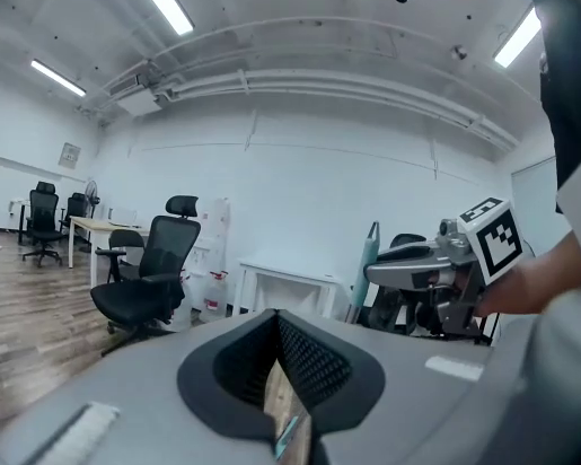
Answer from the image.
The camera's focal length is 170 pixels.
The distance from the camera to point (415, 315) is 1.26 meters.
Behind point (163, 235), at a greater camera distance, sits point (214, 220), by 0.65 meters.
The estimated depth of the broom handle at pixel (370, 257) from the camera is 0.22 meters.
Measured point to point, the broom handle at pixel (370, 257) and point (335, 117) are 2.37 meters apart.
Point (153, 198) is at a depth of 2.16 meters.
